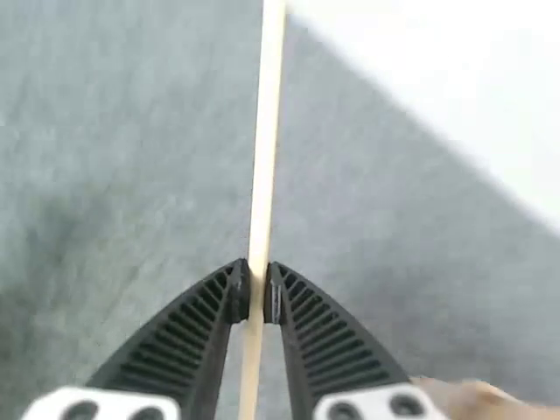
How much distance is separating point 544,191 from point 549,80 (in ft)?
0.378

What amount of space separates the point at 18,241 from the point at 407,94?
0.356 meters

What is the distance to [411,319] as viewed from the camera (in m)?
0.322

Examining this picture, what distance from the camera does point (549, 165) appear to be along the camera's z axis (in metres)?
0.356

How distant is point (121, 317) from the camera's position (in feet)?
0.911

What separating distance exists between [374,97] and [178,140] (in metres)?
0.189

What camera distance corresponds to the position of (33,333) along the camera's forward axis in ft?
0.893

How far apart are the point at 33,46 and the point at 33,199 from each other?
129 millimetres

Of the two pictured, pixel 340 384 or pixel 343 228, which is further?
pixel 343 228

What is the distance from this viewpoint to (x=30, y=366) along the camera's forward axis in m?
0.267

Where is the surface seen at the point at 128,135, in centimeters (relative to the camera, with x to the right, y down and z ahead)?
(-11.8, -5.7, 31.9)

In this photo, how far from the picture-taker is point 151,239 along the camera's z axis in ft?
0.978

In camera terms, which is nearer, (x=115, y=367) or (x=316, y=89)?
(x=115, y=367)

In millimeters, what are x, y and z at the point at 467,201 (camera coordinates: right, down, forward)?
(177, -4, 367)

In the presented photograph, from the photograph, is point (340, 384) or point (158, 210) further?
point (158, 210)

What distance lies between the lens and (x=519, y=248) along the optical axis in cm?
36.4

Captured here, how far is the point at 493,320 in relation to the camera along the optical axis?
1.108ft
